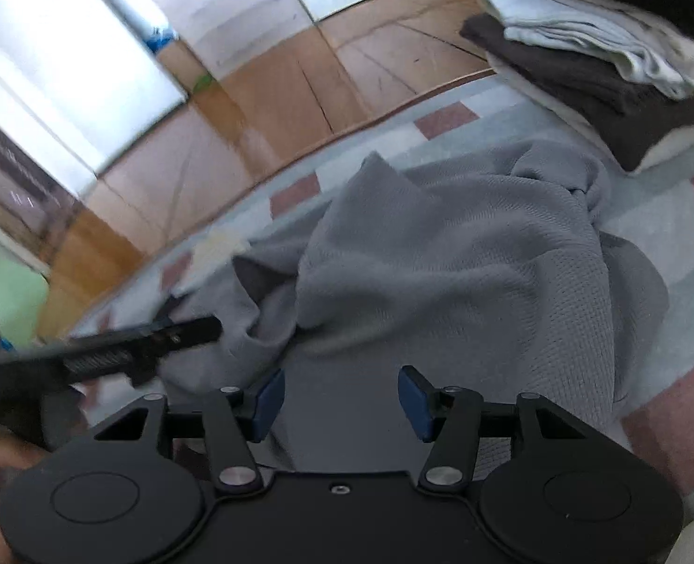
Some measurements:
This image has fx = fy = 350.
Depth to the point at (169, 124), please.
That's 36.3in.
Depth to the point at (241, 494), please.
That's 2.0in.
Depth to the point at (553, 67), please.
That's 8.8in.
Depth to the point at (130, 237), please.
That's 21.9in.
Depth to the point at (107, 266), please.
That's 21.4in.
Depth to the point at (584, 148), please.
That's 10.0in.
